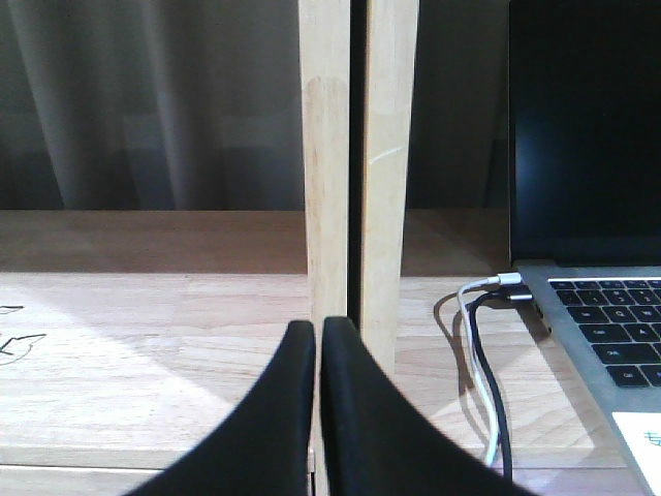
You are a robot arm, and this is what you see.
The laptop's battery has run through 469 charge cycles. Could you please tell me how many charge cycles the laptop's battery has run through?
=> 469 charge cycles
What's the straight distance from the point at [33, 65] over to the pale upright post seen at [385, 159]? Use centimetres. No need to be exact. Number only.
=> 50
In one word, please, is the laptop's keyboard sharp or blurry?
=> Sharp
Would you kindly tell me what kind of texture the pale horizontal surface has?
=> Wood grain
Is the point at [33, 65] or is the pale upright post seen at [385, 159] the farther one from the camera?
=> point at [33, 65]
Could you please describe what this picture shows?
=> A partly visible open laptop with cables plugged into its side sits on a pale wooden surface, with two light wooden uprights, dark fabric behind them and dark gripper fingers in the foreground.
